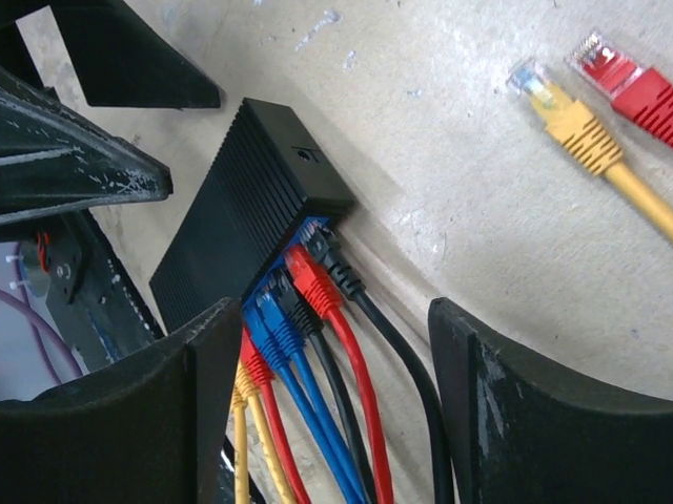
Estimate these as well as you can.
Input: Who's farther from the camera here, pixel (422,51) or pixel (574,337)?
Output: Pixel (422,51)
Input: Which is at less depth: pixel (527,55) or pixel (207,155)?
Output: Pixel (527,55)
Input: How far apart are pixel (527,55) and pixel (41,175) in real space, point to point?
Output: 185 mm
